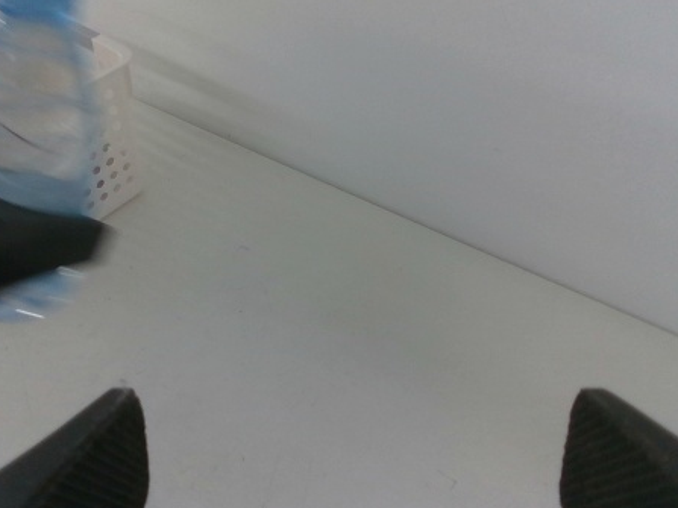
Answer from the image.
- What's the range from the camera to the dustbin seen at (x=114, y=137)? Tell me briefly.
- About 60.5 cm from the camera.
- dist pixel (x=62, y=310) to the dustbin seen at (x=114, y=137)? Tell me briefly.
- Roughly 15.8 cm in a straight line.
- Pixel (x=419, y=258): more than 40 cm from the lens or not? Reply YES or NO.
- YES
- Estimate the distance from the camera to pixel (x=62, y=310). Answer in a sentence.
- The depth is 57.4 cm.
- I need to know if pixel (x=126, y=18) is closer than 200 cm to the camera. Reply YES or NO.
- YES
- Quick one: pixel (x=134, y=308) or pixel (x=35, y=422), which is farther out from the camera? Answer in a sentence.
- Pixel (x=134, y=308), it's more distant.
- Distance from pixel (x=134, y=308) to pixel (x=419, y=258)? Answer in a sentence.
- It comes to 26.0 cm.
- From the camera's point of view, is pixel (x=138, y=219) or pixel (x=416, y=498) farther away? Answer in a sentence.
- That's pixel (x=138, y=219).
